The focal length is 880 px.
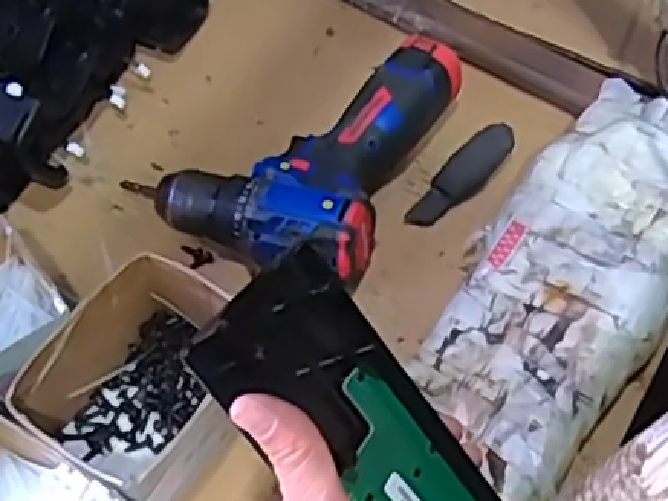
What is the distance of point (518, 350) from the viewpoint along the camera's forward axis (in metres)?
0.501

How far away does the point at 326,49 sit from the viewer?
2.374 ft

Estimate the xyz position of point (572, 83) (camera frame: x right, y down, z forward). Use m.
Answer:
(0.183, -0.128, 0.672)

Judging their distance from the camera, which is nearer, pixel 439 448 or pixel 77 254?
pixel 439 448

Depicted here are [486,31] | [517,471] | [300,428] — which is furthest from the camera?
[486,31]

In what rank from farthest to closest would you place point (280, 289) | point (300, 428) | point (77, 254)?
point (77, 254) > point (280, 289) > point (300, 428)

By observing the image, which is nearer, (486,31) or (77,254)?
(77,254)

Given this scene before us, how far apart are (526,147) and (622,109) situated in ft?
0.260

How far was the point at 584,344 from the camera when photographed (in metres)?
0.494

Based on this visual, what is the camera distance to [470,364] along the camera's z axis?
0.505 metres

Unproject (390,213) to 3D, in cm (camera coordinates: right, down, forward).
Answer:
(4.0, -2.6, 61.8)

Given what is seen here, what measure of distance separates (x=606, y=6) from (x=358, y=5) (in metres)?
0.207

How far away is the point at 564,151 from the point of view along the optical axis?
592 mm

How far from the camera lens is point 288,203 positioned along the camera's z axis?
55.3 cm

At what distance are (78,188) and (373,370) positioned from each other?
35.5 cm

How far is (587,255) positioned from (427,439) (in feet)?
0.728

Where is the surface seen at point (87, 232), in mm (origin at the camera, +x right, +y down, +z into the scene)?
(-171, -12, 612)

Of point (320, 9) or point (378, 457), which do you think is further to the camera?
point (320, 9)

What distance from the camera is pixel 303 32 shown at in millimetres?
732

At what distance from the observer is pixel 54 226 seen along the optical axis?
2.017 ft

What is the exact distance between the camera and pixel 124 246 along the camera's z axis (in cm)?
60.3

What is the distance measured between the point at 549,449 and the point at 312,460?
209 mm

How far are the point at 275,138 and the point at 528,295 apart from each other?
0.786 feet
